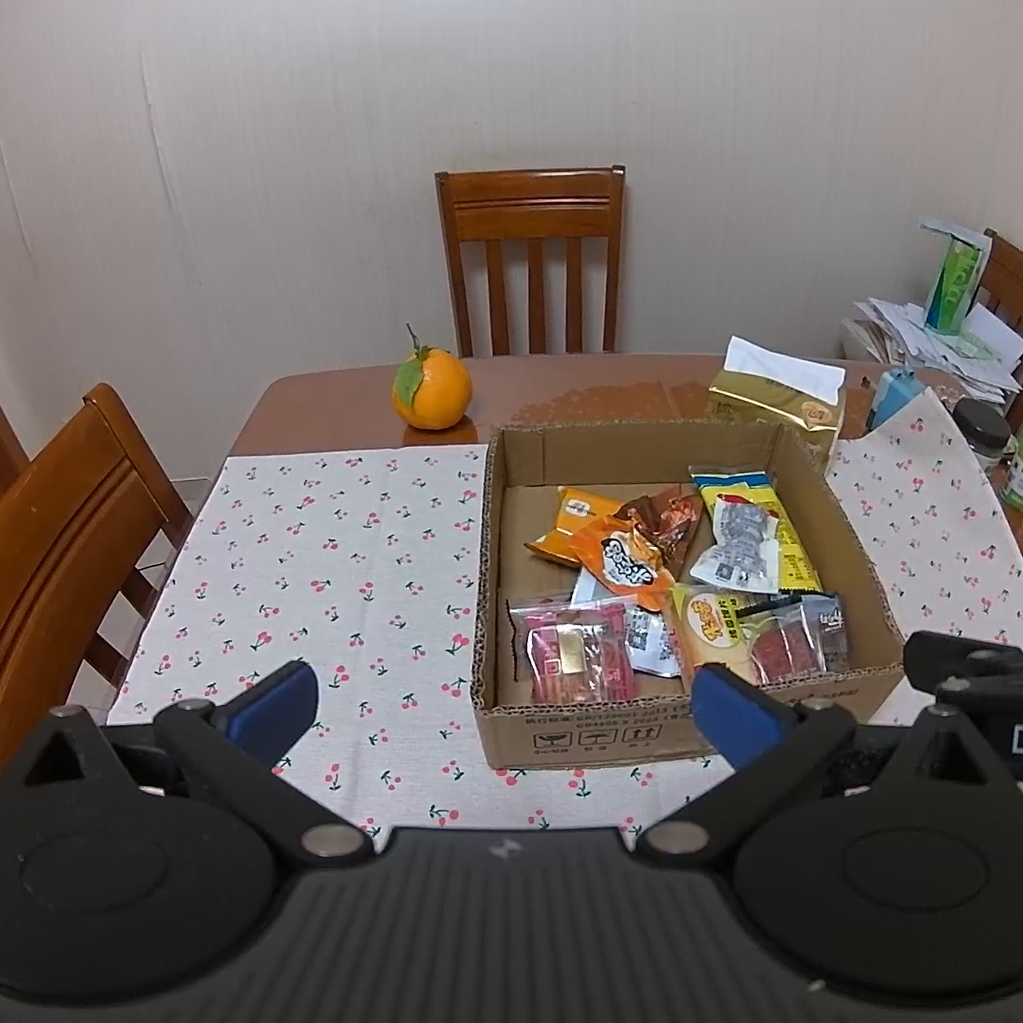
If the yellow bar were spun around to face directly toward the orange fruit located at 431,392, which side of the picture would it be facing, left or right?
Answer: left
With zero at the image's left edge, would a horizontal ruler reading at the orange fruit located at 431,392 exceed one at the yellow bar?
Answer: no
